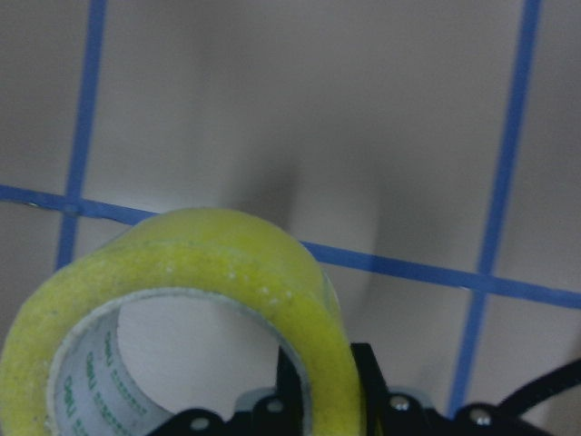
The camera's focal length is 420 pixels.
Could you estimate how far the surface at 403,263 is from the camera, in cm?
24.6

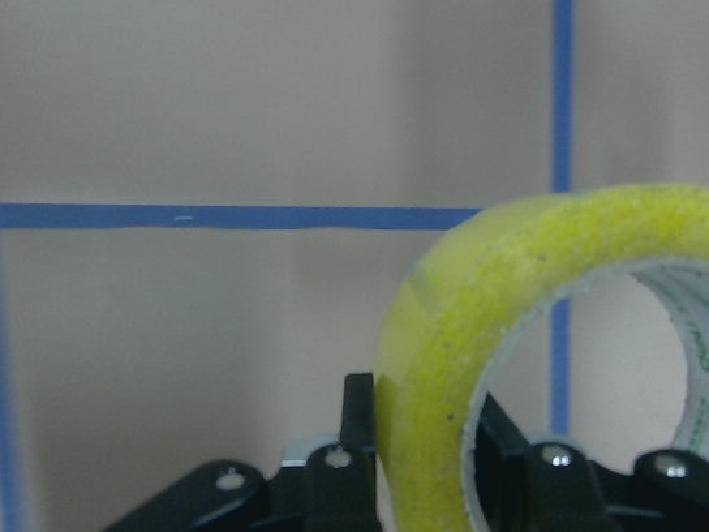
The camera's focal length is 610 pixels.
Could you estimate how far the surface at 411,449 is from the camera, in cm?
11.6

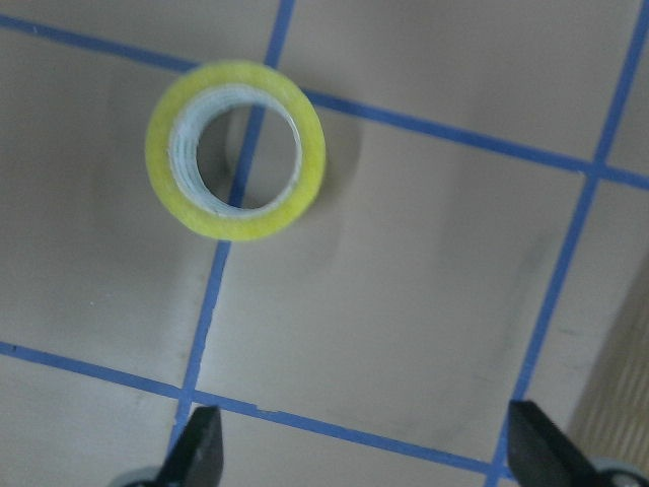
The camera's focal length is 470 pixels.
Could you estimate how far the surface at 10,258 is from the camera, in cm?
35.1

